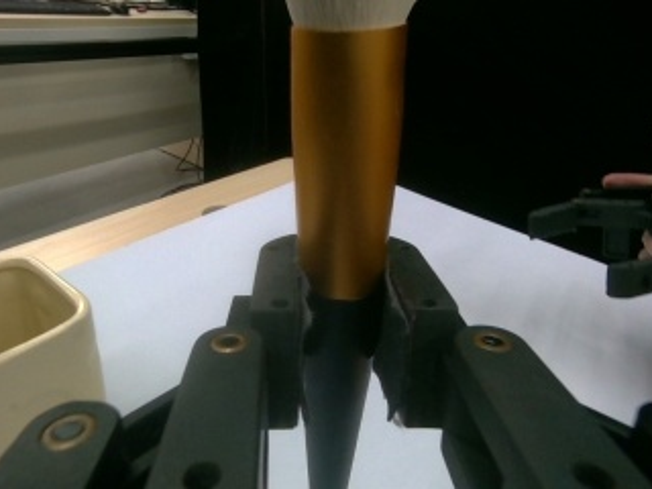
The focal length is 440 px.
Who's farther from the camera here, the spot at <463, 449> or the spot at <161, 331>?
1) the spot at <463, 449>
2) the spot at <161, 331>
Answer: 2
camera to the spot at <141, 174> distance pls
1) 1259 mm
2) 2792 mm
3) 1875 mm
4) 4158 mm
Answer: 3
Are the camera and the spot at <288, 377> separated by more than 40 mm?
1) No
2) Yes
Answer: 2
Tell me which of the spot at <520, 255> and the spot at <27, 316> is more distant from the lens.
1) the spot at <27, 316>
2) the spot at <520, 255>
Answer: 2
